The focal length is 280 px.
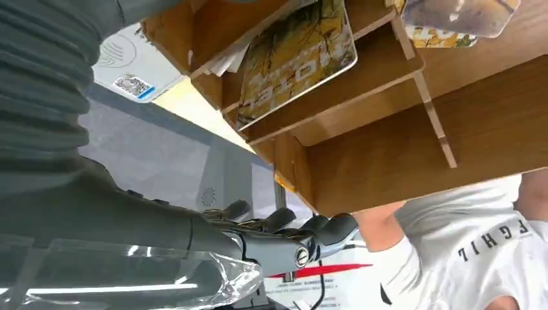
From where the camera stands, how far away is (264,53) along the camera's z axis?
0.132 metres

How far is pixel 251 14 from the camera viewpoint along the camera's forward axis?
0.125 m

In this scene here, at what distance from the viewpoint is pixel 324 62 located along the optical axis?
0.100m

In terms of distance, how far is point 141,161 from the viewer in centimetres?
205.0

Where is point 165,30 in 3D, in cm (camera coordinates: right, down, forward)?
(-5.4, -6.3, 13.8)

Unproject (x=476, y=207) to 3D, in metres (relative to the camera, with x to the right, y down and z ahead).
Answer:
(0.500, 0.126, 0.684)

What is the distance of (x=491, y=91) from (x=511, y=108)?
1.5cm

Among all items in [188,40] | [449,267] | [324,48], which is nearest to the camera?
[324,48]

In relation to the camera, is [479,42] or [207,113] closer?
[479,42]

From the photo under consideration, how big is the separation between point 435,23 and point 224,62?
0.368 feet

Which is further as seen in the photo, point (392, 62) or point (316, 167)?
point (316, 167)

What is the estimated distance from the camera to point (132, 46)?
0.610 ft

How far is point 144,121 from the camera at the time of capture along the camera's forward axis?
1616 mm

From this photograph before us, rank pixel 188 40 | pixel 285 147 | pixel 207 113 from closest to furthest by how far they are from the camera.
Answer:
pixel 188 40, pixel 285 147, pixel 207 113

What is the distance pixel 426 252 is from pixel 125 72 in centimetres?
72.4

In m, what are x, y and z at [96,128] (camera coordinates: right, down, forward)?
(-1.036, -0.163, 1.618)

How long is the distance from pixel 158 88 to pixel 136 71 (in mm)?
22

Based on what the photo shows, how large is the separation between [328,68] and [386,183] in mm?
111

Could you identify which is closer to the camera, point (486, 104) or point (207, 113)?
point (486, 104)

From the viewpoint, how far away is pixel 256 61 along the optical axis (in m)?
0.133

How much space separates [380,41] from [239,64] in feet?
0.238

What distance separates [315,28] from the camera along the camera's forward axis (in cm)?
11.3

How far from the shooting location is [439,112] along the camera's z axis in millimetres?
176
